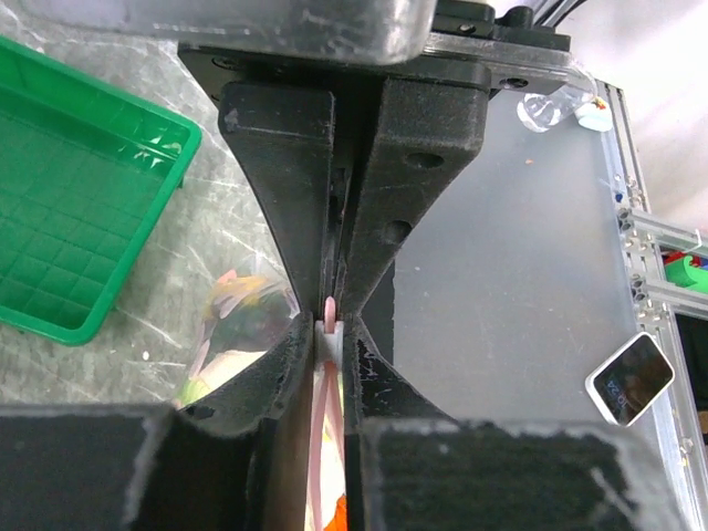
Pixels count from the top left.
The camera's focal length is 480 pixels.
Query: distance from camera to pixel (152, 210)?
Result: roughly 43 cm
Query: At what distance from the camera does pixel (387, 436) appear?
Result: roughly 3 cm
Query: At what distance from the camera does pixel (581, 419) appear?
Result: roughly 59 cm
Query: How far from the camera would you say pixel (630, 200) is?
Result: roughly 79 cm
Query: Taking depth into account, what's the distance between pixel (385, 294) and pixel (141, 83)?
Result: roughly 38 cm
